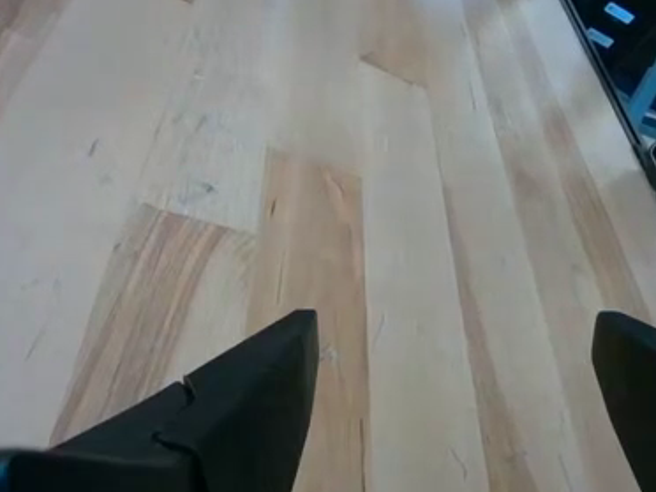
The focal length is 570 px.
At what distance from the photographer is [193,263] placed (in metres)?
0.197

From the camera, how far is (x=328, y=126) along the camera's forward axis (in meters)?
0.268

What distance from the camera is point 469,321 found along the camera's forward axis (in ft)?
0.756

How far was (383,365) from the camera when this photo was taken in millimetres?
202

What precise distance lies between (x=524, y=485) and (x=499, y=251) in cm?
10.9

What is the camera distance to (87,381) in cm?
16.3

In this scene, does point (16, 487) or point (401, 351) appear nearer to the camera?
point (16, 487)

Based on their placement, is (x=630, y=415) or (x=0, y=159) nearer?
(x=630, y=415)

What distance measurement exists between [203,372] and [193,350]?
3.99 inches

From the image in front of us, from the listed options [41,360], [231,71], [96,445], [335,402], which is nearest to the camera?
[96,445]

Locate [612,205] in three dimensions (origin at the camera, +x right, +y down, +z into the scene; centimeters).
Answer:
(17.8, -2.5, 33.6)

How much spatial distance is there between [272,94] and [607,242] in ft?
0.661

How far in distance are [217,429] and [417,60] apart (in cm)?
31.0

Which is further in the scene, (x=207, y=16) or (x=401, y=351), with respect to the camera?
(x=207, y=16)

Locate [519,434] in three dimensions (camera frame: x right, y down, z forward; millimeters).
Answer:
(72, 71, 207)

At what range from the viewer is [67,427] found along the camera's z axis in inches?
6.09

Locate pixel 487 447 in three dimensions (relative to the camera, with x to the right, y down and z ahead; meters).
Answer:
(0.057, 0.072, 0.199)

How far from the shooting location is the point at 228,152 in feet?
0.762

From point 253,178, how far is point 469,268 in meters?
0.101

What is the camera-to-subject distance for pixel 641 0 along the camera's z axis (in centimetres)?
73.0

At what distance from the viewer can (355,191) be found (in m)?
0.249

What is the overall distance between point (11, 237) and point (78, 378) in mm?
48

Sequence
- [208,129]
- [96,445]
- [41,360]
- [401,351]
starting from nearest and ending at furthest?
[96,445] < [41,360] < [401,351] < [208,129]
